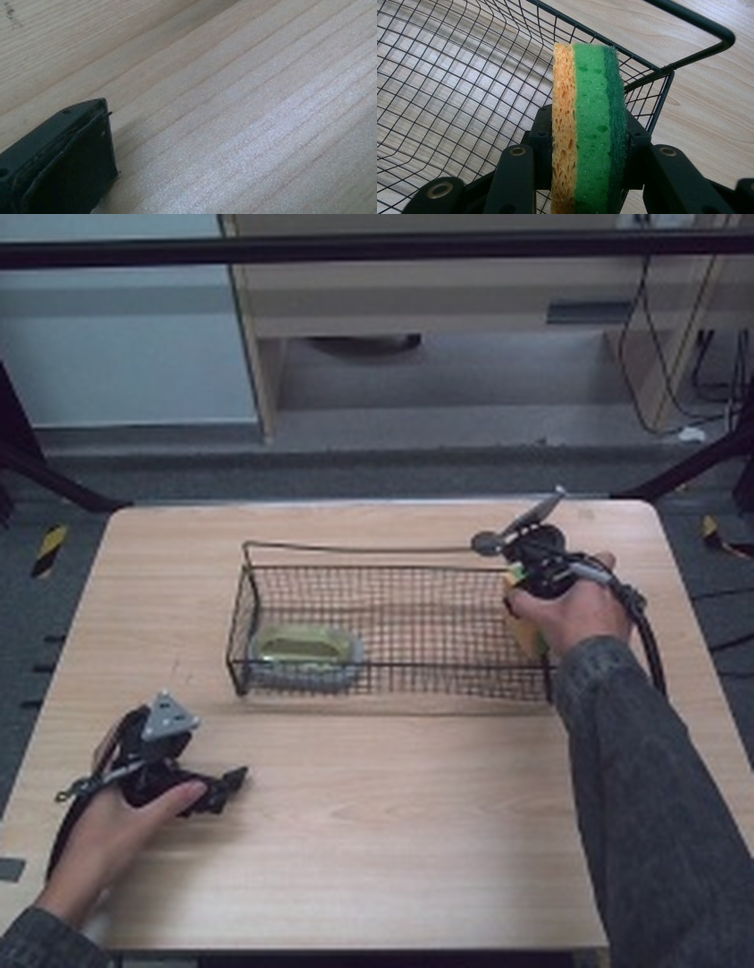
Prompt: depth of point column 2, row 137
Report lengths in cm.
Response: 11.2

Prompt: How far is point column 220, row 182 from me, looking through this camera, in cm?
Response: 9.5

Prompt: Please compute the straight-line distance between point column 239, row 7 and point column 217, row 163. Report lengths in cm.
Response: 6.1

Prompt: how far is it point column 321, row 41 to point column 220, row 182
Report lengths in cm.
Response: 6.2

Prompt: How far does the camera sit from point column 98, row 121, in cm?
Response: 8.0

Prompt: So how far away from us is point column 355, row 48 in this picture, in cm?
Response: 10.7

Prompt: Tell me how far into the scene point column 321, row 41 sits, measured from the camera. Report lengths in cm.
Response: 11.0

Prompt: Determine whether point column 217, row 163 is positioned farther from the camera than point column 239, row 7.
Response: no

